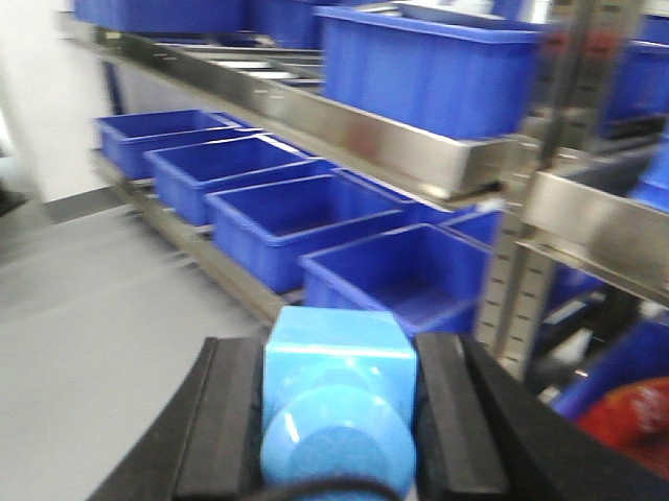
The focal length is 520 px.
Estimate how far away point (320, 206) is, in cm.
175.5
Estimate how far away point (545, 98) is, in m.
0.689
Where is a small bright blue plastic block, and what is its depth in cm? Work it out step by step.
Position in the image: (319, 347)
Endpoints: (264, 368), (416, 368)
Span in the image = 416 - 264 = 152 px
Physical span ≈ 3.1 cm
Distance from the camera = focal length · physical span / span in the image = 520 · 3.1 / 152 = 10.6 cm
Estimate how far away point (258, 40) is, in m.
1.743
